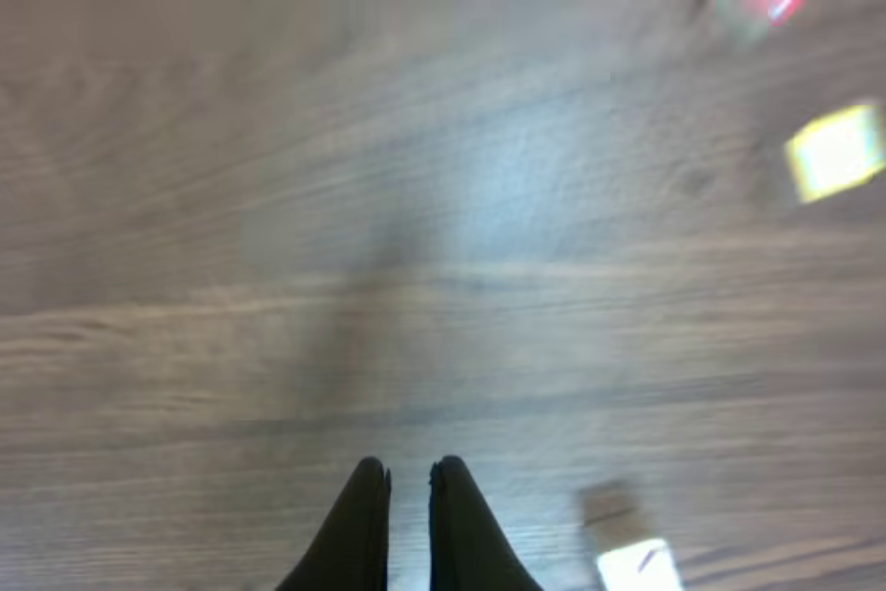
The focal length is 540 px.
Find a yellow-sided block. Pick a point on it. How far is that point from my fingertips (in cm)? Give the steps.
Where the fingertips would meet: at (396, 485), depth ≈ 9.5 cm
Yellow-sided block: at (839, 153), depth ≈ 22.9 cm
Ahead = object depth − fingertip depth = 22.9 − 9.5 = 13.4 cm
Right of the fingertips ≈ 19.1 cm
Down from the fingertips ≈ -9.6 cm
Distance = √(ahead² + right² + down²) = √(13.4² + 19.1² + (-9.6)²) = 25.2 cm
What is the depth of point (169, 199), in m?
0.278
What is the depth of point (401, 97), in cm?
26.7
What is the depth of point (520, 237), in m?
0.270
